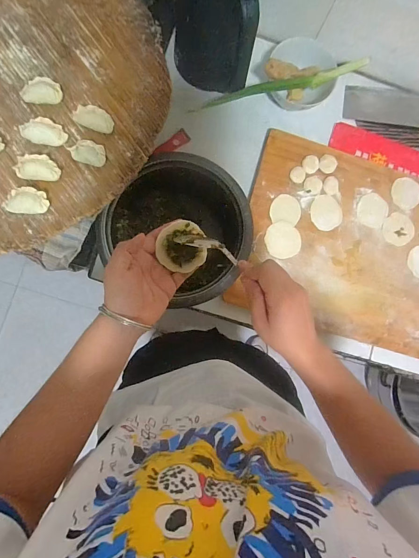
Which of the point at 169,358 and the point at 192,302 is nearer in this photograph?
the point at 192,302

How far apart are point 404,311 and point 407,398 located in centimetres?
72.6

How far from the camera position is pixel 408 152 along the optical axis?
703 mm

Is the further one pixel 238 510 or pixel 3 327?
pixel 3 327

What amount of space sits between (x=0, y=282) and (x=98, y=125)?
3.666 ft

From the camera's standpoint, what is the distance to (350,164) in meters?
0.650

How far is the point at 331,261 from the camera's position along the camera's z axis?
638 mm

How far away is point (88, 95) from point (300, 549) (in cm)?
56.2

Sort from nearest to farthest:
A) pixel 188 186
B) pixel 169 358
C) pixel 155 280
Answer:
1. pixel 155 280
2. pixel 188 186
3. pixel 169 358

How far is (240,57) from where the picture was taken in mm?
517

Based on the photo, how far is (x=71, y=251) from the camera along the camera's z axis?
54.5 cm

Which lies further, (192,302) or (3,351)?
(3,351)

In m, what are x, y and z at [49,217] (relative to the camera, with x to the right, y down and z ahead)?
(-0.225, -0.087, 0.436)

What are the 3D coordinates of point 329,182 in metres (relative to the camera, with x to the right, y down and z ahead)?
(0.249, -0.199, 0.642)

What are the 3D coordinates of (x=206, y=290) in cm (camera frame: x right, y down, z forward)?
(-0.5, 2.0, 53.1)

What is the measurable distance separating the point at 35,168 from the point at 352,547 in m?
0.509

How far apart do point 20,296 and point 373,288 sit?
1.293m

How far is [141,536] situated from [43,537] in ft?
0.229

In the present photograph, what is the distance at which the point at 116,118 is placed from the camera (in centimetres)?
45.8

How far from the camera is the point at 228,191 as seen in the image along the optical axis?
0.527 meters

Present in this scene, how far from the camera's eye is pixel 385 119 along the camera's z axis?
68.7 centimetres

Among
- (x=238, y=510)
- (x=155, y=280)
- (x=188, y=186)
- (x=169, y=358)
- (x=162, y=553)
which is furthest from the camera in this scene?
(x=169, y=358)

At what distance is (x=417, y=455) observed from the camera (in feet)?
1.107
